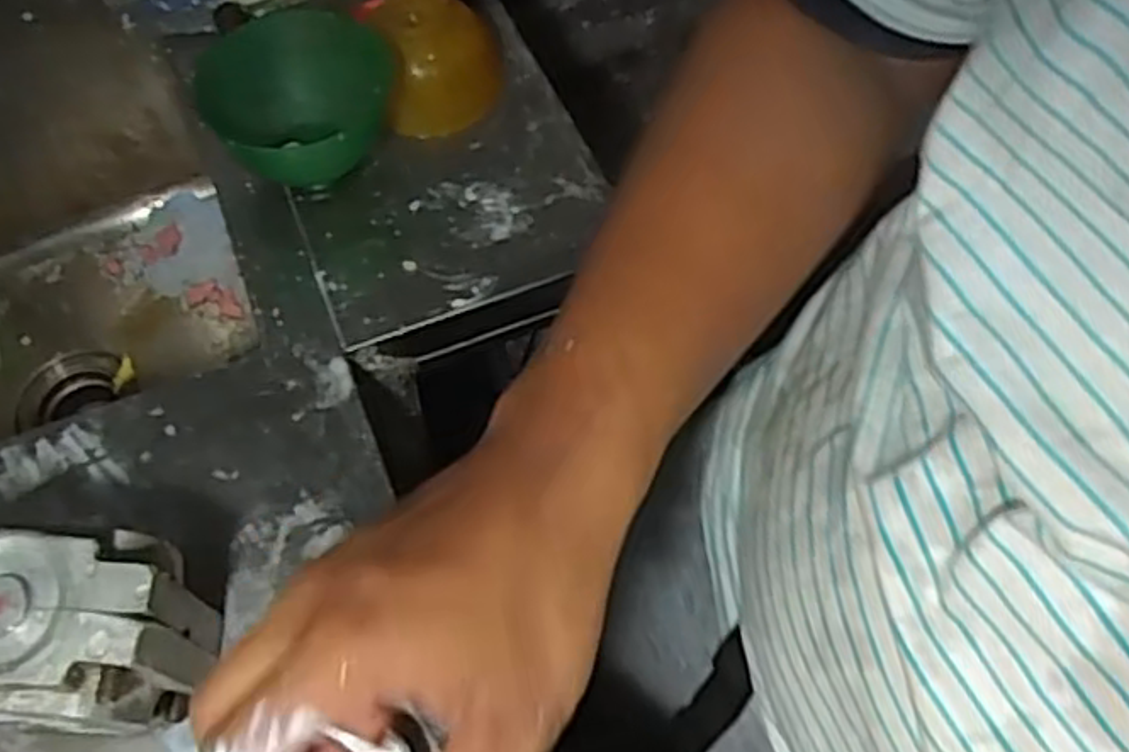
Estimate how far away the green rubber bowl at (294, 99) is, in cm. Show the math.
Opposite edges: (193, 95), (393, 95)
Physical span ~ 12.8 cm
Span in pixels = 393 - 193 = 200 px
Focal length ~ 970 px
Distance = focal length * physical span / span in pixels = 970 * 12.8 / 200 = 62.1 cm
